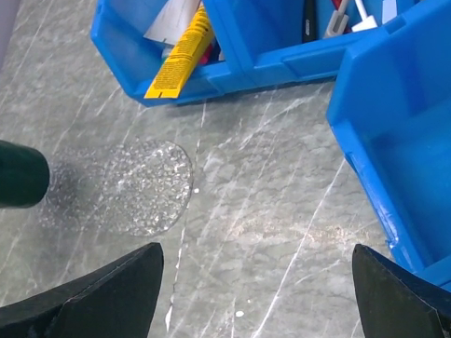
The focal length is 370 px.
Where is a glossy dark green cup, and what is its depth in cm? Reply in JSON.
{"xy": [6, 174], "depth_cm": 42.5}
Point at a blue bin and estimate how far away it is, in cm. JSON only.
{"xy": [444, 109], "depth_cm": 30.2}
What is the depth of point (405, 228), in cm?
24.9
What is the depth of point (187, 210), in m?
0.406
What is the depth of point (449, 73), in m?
0.272
